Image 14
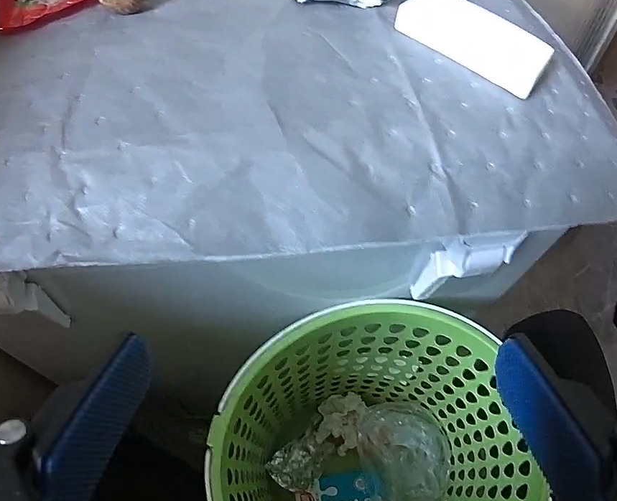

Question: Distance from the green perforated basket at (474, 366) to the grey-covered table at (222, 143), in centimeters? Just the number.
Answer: 28.4

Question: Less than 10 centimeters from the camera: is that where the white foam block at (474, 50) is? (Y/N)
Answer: N

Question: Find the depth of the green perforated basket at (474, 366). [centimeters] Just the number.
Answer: 35.8

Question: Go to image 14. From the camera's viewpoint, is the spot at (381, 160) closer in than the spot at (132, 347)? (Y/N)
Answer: N

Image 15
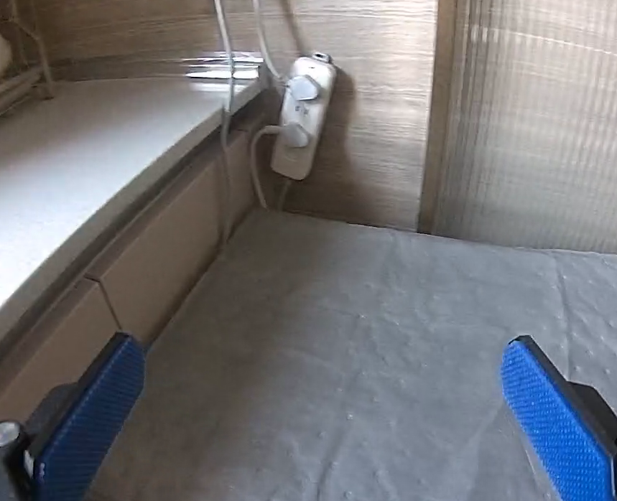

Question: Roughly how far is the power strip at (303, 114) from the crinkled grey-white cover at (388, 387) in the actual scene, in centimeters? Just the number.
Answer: 34.0

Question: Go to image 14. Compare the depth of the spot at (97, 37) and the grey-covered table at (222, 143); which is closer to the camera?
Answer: grey-covered table at (222, 143)

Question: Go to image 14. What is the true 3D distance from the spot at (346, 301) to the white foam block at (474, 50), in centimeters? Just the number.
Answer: 20.6

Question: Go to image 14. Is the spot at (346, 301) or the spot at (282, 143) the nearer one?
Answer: spot at (282, 143)

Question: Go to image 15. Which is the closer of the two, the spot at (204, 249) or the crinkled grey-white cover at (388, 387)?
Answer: crinkled grey-white cover at (388, 387)

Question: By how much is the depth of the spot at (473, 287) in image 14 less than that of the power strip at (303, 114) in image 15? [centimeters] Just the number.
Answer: 17.5

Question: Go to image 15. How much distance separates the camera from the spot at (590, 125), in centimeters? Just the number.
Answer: 43.9

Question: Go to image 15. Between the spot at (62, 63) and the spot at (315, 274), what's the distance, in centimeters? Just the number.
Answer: 56.0

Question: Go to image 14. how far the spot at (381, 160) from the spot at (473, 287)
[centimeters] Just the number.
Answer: 19.4

